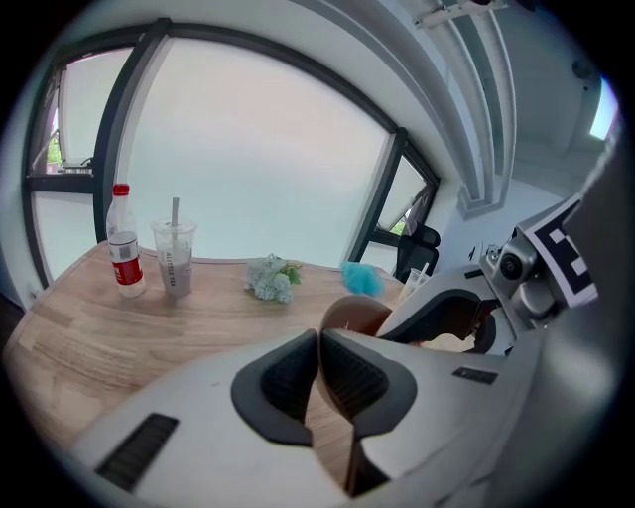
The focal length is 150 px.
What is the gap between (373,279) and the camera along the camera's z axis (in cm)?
54.7

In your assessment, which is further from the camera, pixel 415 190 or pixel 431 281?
pixel 415 190

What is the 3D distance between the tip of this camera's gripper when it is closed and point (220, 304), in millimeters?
288

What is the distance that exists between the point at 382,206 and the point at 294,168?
0.718m

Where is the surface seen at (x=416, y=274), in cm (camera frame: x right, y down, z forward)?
(38.0, 9.2, 50.3)

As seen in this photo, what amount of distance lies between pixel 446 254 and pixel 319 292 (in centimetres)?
197.8

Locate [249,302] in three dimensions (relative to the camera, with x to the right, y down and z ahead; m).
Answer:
(-0.158, 0.124, 0.327)

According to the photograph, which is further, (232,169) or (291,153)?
(291,153)

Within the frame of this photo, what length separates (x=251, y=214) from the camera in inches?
30.00

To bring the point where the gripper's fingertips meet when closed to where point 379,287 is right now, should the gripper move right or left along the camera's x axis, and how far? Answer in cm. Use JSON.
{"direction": "right", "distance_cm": 24.2}

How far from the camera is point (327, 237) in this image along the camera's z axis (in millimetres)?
1083

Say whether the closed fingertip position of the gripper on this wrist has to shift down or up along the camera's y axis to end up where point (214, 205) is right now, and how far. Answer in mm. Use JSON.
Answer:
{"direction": "up", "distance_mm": 277}

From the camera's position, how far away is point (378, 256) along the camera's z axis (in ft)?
4.826

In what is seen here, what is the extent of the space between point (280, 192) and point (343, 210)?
47.6cm

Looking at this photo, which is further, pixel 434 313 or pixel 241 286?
pixel 241 286

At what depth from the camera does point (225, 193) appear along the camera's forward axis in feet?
2.141

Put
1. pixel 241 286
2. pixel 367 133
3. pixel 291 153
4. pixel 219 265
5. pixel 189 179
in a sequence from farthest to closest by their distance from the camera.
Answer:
pixel 367 133 → pixel 291 153 → pixel 189 179 → pixel 219 265 → pixel 241 286

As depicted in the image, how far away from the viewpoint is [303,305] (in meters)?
0.387

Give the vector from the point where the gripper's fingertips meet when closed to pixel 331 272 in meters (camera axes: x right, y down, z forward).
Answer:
(0.059, 0.042, 0.523)

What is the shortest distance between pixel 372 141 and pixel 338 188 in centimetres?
45.5

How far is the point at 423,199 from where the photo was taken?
152.0cm

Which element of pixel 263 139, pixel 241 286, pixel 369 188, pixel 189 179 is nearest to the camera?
pixel 241 286

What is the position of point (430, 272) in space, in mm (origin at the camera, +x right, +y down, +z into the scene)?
(1021, 199, 1142)

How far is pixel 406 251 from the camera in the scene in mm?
1075

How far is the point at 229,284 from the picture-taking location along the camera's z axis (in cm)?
35.3

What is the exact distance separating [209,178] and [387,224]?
1.735 metres

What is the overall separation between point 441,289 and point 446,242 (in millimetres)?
2129
